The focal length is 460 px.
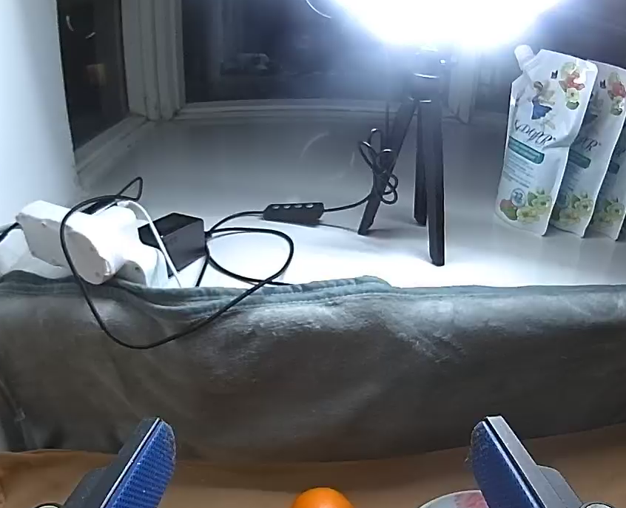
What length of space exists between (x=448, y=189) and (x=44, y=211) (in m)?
0.516

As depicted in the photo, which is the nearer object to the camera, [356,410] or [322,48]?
[356,410]

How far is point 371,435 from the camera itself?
15.75 inches

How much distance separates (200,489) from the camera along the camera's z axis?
415 mm

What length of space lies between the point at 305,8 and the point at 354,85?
227 millimetres

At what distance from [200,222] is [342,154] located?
38.7 cm

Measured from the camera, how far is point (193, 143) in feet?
2.726

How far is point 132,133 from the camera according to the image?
0.882 metres

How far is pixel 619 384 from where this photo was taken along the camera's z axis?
41.7 cm

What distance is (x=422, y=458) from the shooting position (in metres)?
0.443

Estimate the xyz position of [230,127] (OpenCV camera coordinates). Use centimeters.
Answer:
(-17.3, -26.8, 92.9)

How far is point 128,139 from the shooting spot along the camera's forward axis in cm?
85.0

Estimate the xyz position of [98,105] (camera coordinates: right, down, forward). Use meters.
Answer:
(-0.432, -0.310, 0.823)

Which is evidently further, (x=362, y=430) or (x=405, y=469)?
(x=405, y=469)

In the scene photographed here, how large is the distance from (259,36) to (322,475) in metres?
0.958

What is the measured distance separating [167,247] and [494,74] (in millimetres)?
961

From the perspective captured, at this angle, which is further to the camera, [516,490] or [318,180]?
[318,180]

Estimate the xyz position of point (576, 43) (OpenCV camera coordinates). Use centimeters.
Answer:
(67.1, -56.5, 95.2)

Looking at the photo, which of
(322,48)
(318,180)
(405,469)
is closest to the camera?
(405,469)

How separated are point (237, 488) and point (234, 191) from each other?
1.243 feet

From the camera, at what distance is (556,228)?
542 millimetres

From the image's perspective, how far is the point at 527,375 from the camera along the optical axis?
393mm

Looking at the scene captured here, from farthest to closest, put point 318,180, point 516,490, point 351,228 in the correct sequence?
point 318,180 → point 351,228 → point 516,490
